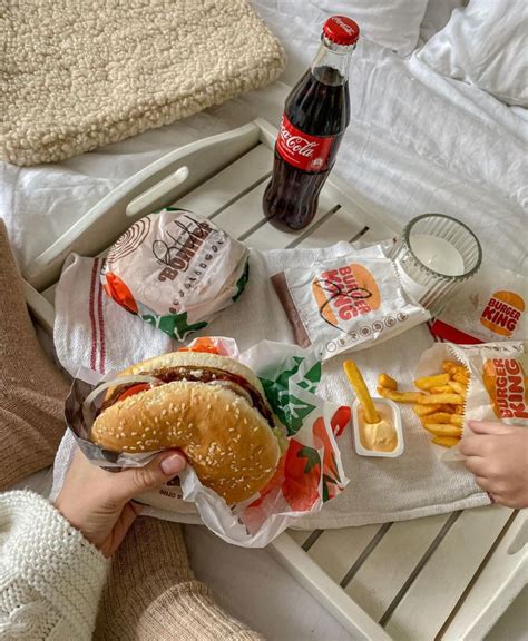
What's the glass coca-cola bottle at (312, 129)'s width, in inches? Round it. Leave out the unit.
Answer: 2
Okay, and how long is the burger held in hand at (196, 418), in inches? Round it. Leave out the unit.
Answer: 5
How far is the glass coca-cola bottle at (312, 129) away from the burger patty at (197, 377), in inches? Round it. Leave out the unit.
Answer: 9
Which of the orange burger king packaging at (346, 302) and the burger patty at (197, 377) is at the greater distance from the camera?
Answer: orange burger king packaging
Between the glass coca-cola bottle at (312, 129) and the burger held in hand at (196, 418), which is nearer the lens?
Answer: burger held in hand
